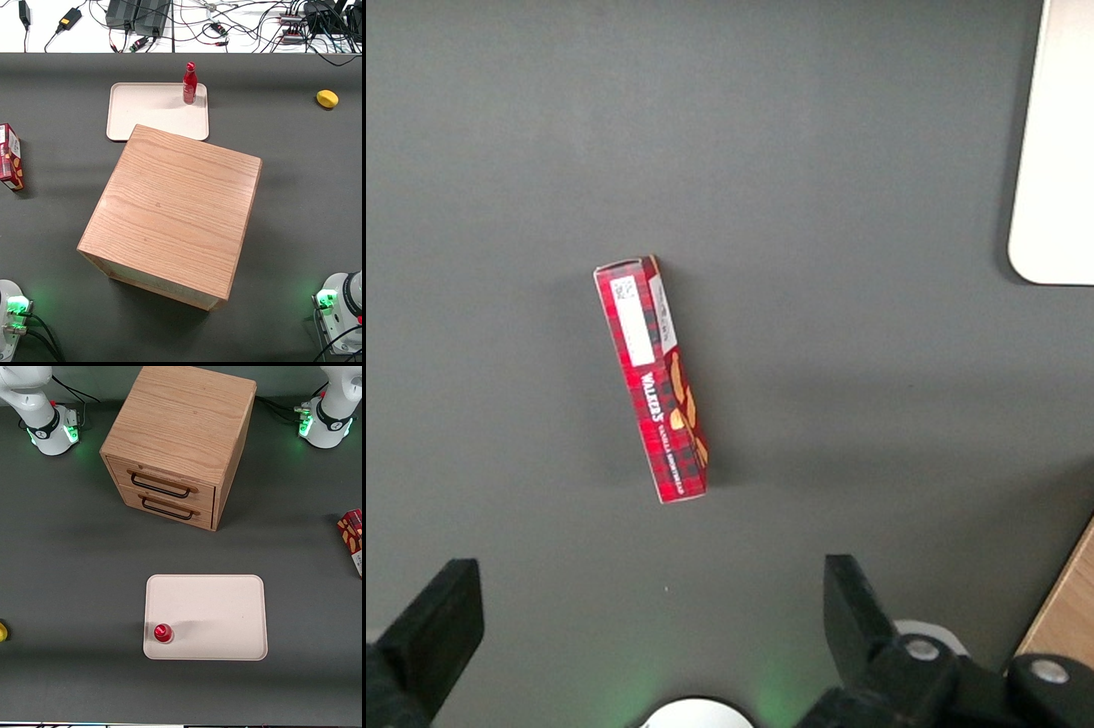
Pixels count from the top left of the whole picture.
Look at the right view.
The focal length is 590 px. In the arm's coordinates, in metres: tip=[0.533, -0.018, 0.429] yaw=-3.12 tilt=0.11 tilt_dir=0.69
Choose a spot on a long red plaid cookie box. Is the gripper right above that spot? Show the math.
Long red plaid cookie box: pixel (654, 378)
Going straight down, the gripper lands at: (715, 322)
Gap right in the picture: about -0.047 m
Gap up in the picture: about -0.033 m
Picture right, in the arm's axes = (cos(yaw), sin(yaw)) = (cos(-3.12), sin(-3.12)) = (-1.000, -0.022)
Picture up, in the arm's axes = (-sin(yaw), cos(yaw)) = (0.022, -1.000)
Move = gap right * picture right + gap up * picture up = -0.047 * (-1.000, -0.022) + (-0.033) * (0.022, -1.000) = (0.046, 0.034) m
New position = tip + move = (0.533, -0.018) + (0.046, 0.034) = (0.579, 0.016) m
Distance to move = sqrt(0.046^2 + 0.034^2) = 0.057 m
Lined up (within 0.02 m)? 0.057 >= 0.02, so no
